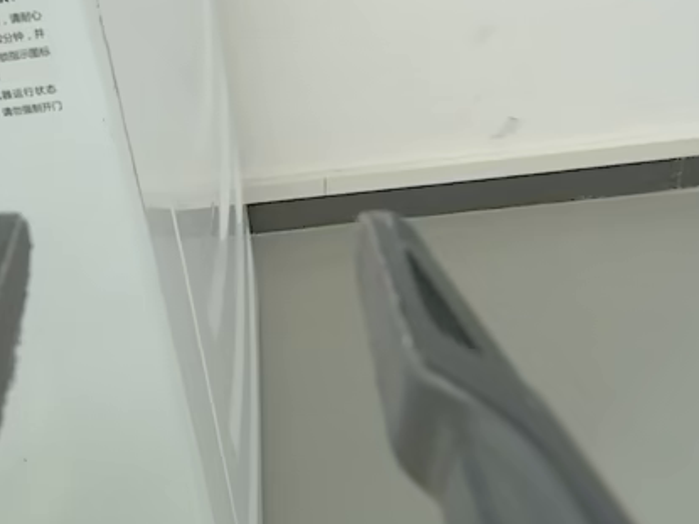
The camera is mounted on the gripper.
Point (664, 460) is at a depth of 0.74 metres.
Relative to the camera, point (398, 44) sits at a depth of 0.90 metres.
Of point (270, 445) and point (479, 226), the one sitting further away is point (479, 226).
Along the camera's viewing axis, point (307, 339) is 0.88 metres out.
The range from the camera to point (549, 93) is 0.95 metres.
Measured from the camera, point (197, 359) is 0.40 metres away.
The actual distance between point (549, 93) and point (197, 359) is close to 0.66 metres.
